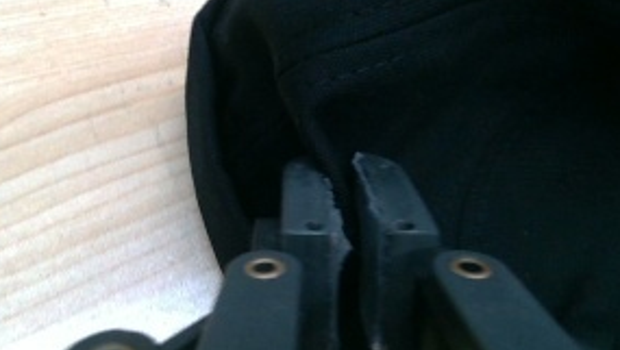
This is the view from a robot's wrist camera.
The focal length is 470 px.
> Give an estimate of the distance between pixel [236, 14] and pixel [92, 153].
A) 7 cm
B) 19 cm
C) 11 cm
A) 7 cm
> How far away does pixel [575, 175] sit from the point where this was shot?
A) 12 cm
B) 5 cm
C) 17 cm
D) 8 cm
C) 17 cm
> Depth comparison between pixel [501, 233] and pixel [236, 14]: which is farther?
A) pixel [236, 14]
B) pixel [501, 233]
B) pixel [501, 233]
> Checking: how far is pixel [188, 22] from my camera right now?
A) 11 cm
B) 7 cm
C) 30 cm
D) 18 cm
D) 18 cm
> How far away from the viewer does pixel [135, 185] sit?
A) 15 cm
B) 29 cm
A) 15 cm
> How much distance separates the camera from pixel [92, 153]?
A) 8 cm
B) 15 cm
B) 15 cm
